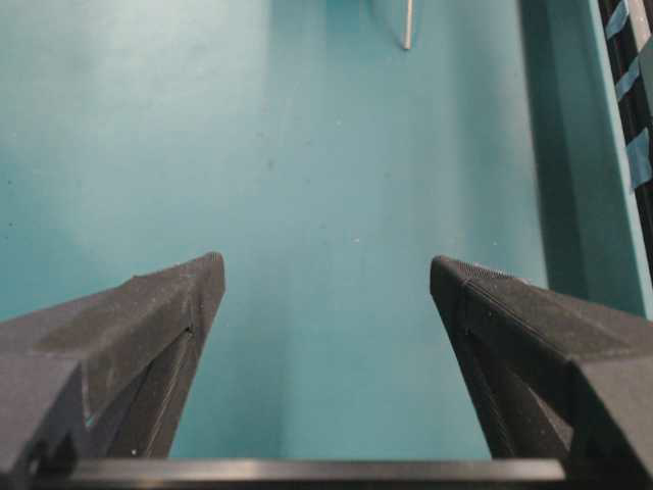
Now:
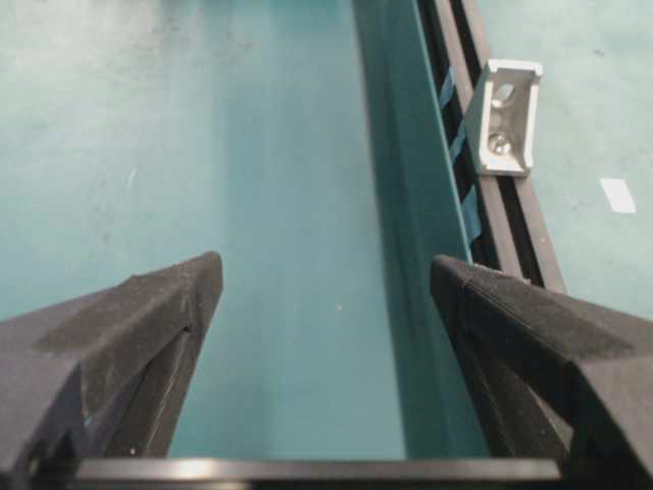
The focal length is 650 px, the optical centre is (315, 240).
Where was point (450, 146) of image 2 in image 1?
[617, 81]
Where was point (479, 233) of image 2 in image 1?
[647, 178]
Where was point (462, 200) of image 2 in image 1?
[628, 143]
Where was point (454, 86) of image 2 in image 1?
[628, 16]
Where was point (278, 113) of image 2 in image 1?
[431, 38]
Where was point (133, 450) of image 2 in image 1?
on the gripper
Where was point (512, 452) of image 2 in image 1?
on the gripper
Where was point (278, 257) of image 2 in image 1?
[434, 191]
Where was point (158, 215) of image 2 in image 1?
[318, 145]
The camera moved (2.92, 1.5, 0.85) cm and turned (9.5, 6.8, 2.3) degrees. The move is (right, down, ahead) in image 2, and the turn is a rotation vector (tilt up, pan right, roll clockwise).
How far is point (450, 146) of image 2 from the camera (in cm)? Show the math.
In image 1: (617, 81)
Lens distortion: small
Corrected for the turn = (617, 81) rotated by (-9.5, -6.8, -2.3) degrees = (517, 187)
Parallax in x = 517 - 450 = 67 px
Pixels from centre = 517 - 315 = 202 px
Depth = (focal length * move right - pixels from centre * move ahead) / parallax = (650 * 2.92 - 202 * 0.85) / 67 = (1898 - 171.7) / 67 = 1726.3 / 67 = 25.8 cm
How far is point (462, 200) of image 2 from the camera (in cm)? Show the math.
In image 1: (628, 143)
Lens distortion: small
Corrected for the turn = (628, 143) rotated by (-9.5, -6.8, -2.3) degrees = (533, 243)
Parallax in x = 533 - 462 = 71 px
Pixels from centre = 533 - 315 = 218 px
Depth = (focal length * move right - pixels from centre * move ahead) / parallax = (650 * 2.92 - 218 * 0.85) / 71 = (1898 - 185.3) / 71 = 1712.7 / 71 = 24.1 cm
